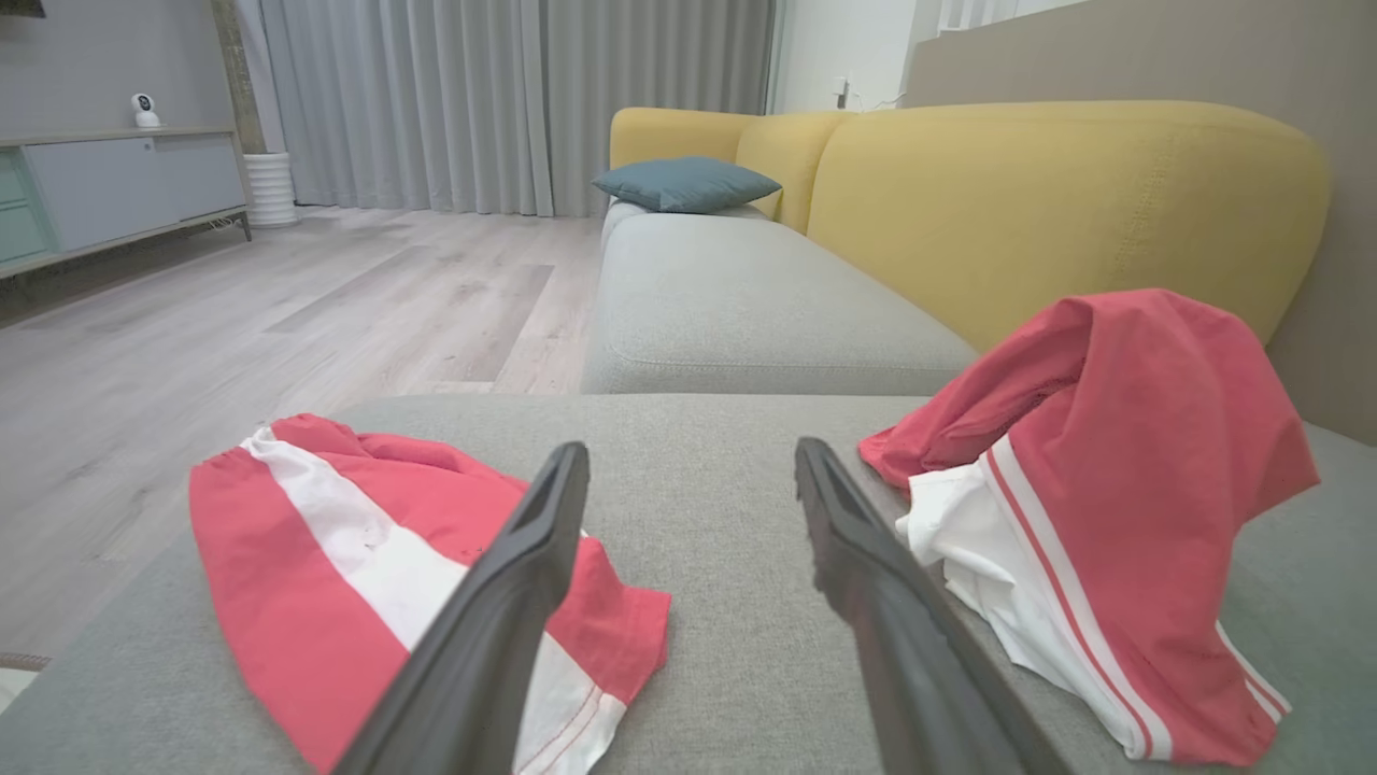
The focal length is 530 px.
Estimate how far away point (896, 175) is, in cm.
108.4
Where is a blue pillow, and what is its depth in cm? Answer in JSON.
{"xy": [684, 182], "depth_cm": 164.3}
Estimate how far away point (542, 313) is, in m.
1.77
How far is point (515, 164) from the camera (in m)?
3.38
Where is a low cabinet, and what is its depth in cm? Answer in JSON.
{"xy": [108, 193], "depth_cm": 166.8}
